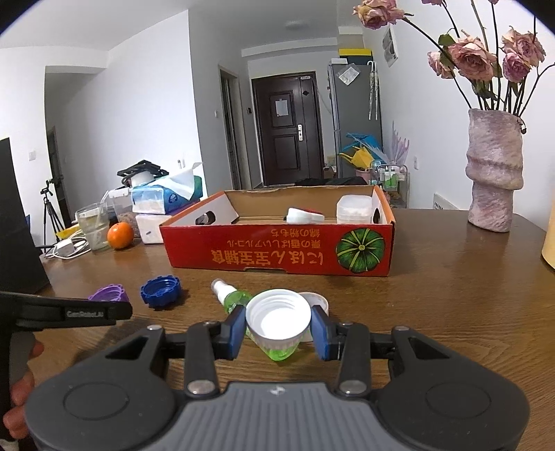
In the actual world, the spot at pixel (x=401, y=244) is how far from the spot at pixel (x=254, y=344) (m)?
0.288 m
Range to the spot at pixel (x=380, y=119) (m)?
2.504 m
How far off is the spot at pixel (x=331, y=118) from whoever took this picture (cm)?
414.1 cm
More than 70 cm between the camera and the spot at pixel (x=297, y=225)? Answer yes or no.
no
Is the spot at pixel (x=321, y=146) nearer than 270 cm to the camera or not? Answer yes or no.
no
